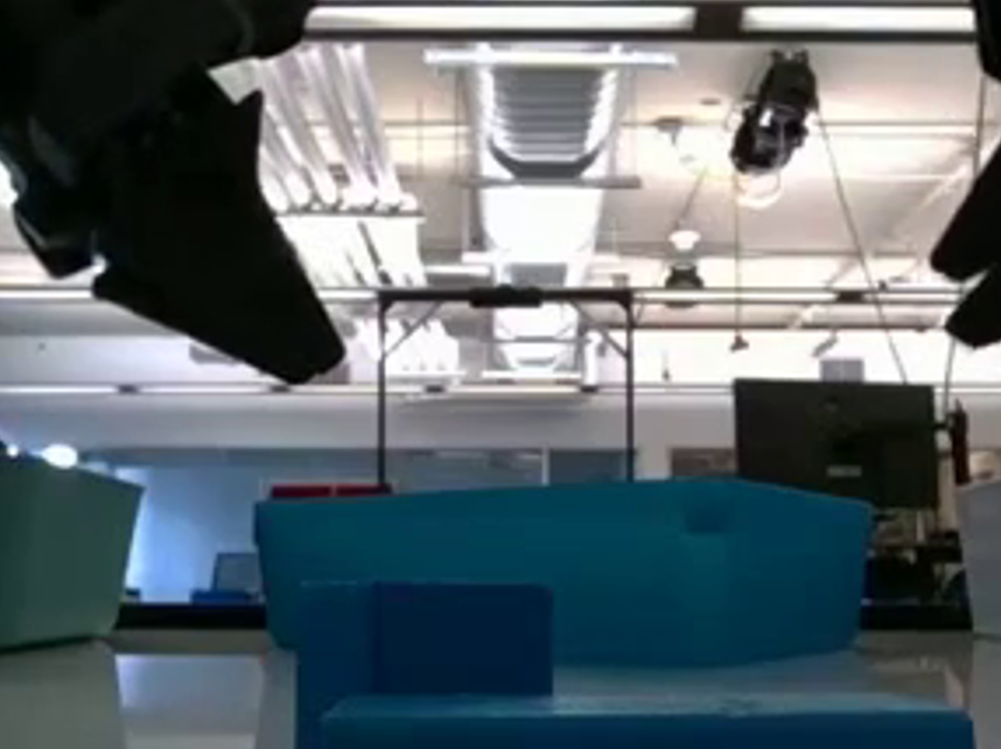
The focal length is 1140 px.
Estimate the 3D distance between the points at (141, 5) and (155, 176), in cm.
4.8
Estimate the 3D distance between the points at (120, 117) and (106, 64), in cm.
1.2
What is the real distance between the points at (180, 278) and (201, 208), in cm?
2.2
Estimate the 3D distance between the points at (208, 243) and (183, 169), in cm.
2.5
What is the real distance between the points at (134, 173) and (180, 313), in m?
0.084
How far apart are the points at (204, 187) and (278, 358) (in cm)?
7.4
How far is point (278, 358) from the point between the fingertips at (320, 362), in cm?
2.3
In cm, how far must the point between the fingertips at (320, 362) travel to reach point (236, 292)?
4.7
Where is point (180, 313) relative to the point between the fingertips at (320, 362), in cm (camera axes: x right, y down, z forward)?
-4.7, -1.7, 0.8
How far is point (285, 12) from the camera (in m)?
0.361
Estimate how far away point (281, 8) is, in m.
0.356
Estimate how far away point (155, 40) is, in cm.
26.1
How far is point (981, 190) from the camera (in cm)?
28.9
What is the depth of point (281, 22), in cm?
36.9
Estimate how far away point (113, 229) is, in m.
0.297
